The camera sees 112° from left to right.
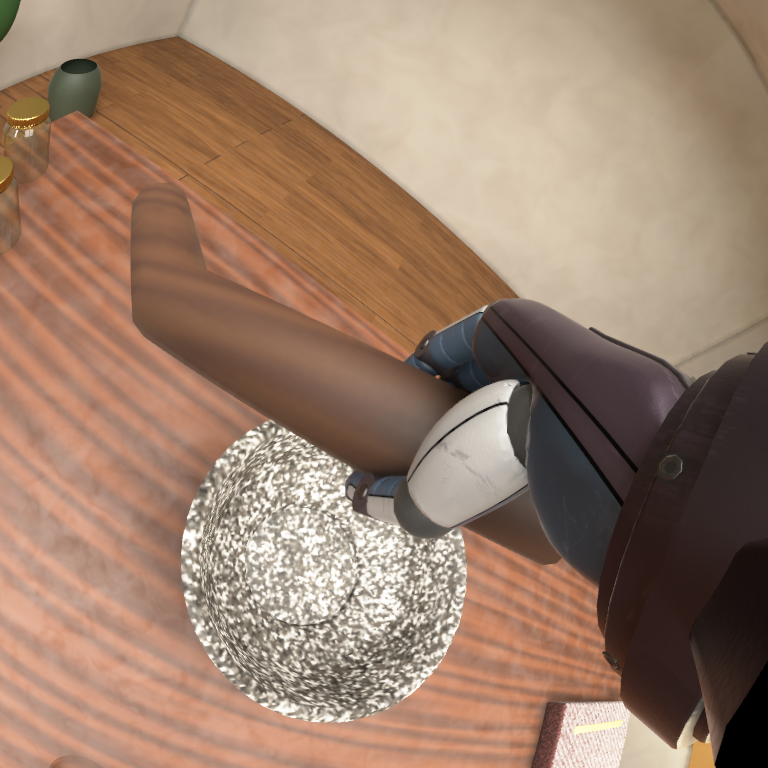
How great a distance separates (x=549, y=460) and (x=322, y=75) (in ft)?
10.002

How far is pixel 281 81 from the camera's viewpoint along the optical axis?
2.221 m

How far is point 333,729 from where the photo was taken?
39.2 centimetres

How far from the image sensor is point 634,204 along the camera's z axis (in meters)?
2.202

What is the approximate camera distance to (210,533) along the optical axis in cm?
36.4

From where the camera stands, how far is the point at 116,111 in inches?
55.36

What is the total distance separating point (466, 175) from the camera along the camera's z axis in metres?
2.490

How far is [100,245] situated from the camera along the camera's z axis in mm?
467

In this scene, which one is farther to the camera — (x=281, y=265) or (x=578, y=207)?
(x=578, y=207)

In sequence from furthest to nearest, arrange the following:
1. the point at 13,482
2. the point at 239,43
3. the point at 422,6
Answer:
the point at 239,43 → the point at 422,6 → the point at 13,482

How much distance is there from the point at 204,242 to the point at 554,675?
1.143 metres

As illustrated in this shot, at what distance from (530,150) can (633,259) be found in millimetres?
1162

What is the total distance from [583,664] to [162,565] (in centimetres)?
99.1

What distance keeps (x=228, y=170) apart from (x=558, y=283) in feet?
8.318

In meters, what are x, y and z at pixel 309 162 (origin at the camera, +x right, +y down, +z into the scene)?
(-0.466, -1.385, 2.161)

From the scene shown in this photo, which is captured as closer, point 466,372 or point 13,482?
point 466,372

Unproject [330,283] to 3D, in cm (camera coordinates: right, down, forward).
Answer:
(-25.8, -48.4, 184.2)

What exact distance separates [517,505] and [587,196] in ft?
9.624

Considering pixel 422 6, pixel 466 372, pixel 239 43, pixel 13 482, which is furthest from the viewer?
pixel 239 43

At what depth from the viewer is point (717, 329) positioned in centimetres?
260.1

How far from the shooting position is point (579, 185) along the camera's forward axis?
226.6 cm

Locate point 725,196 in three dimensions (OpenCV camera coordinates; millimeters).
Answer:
(2450, -1345, 1830)

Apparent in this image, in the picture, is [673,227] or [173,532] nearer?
[173,532]
